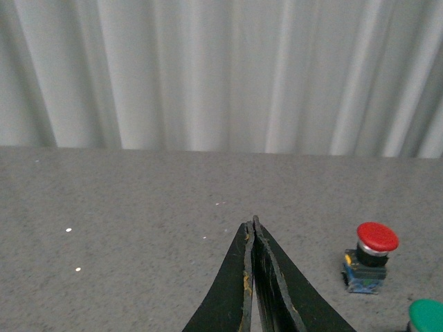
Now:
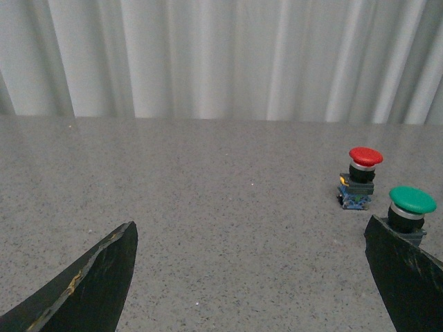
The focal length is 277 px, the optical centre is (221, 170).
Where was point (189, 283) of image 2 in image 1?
out of view
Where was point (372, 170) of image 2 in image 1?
[385, 255]
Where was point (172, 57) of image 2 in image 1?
[161, 86]
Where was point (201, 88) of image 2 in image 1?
[192, 119]
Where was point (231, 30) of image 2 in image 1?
[225, 58]
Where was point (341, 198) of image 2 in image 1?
[346, 276]
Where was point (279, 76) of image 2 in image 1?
[278, 108]
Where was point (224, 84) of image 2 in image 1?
[218, 115]
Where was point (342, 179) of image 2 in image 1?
[348, 259]
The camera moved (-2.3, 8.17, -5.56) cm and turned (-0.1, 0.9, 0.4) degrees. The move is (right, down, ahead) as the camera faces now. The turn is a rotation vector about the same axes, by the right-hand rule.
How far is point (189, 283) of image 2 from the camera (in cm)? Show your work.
Same point in image 1: out of view, so can't triangulate
Depth by eye ≈ 25.4 cm
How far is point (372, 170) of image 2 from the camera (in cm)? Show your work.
Same point in image 1: (385, 255)
Lens distortion: small
Corrected for the turn = (385, 255) rotated by (0.1, -0.9, -0.4) degrees = (380, 253)
Disparity in y = 253 - 170 = 83 px
Pixels from centre = 253 - 170 = 83 px
Depth = (focal length · move down - pixels from centre · move ahead) / disparity = (277 · 8.17 - 83 · (-5.56)) / 83 = (2263.09 - (-461.48)) / 83 = 2724.57 / 83 = 32.8 cm
